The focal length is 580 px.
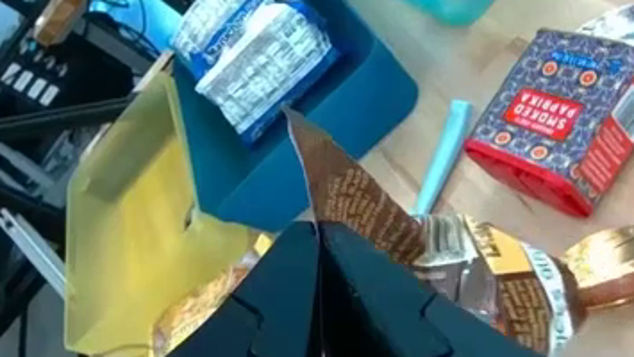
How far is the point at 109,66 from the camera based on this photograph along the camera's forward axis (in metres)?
1.811

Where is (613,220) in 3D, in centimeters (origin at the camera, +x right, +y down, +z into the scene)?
(14.8, 2.1, 30.2)

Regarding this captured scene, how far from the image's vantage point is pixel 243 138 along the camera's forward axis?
54.0 cm

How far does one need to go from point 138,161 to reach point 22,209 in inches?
6.08

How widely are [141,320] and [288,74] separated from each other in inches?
9.51

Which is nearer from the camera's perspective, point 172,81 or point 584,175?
point 584,175

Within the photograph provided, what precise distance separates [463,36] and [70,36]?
5.210ft

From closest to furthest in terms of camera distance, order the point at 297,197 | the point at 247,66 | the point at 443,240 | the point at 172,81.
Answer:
the point at 443,240
the point at 297,197
the point at 247,66
the point at 172,81

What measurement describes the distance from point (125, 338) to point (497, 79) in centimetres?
35.8

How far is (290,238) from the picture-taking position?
9.8cm

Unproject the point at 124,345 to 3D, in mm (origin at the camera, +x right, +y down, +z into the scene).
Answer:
(-165, 142, 492)

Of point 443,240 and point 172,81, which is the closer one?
point 443,240

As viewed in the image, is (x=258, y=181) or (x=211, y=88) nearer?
(x=258, y=181)

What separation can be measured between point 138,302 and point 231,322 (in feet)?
1.398

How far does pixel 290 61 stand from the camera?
497mm

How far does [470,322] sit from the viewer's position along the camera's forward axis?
7.1 centimetres

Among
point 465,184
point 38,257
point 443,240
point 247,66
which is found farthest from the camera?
point 38,257

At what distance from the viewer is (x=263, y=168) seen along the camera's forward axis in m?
0.415

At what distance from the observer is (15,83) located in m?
1.686

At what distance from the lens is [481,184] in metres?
0.364

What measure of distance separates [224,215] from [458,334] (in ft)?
1.235

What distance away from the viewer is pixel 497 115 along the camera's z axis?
0.321 m

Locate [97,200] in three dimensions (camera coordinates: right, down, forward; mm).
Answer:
(-263, 26, 678)
